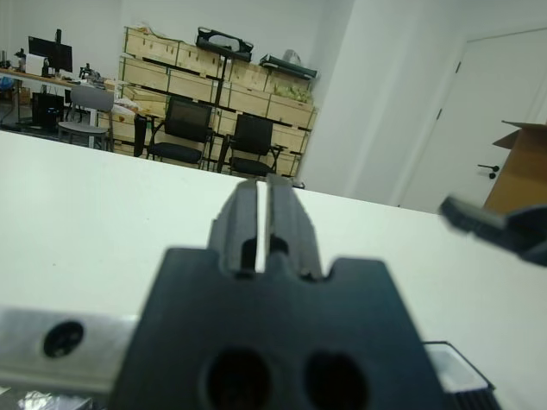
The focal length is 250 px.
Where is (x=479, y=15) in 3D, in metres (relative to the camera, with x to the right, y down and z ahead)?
(1.785, -1.647, 2.226)

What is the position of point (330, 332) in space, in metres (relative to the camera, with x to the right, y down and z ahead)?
(0.011, 0.024, 0.049)

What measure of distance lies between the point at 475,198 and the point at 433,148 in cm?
69.3

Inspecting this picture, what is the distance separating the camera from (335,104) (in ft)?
8.73

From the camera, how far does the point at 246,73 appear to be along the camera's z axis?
281.5cm

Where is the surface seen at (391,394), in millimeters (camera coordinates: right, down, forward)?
(19, 31, 42)

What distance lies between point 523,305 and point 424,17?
9.572 feet

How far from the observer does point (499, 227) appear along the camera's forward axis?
208mm

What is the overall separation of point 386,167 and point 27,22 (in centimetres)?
465.2

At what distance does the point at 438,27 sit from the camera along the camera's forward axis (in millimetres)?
2427

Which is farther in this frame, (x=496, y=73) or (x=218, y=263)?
(x=496, y=73)

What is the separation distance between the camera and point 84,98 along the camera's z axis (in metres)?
2.02

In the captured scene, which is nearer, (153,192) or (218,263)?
(218,263)

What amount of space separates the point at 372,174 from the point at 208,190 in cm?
258.1

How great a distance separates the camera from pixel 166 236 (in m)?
0.33

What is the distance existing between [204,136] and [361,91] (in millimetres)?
1679

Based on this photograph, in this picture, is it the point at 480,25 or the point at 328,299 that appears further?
the point at 480,25

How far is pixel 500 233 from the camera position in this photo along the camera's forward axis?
208 millimetres

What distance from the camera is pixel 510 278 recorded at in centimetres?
50.3

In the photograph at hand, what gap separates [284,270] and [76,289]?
0.23m

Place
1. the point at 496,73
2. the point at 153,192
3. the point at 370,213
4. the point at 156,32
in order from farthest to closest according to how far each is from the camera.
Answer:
the point at 156,32 > the point at 496,73 > the point at 370,213 > the point at 153,192

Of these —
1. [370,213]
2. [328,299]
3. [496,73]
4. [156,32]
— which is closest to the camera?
[328,299]

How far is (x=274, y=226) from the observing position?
80 millimetres
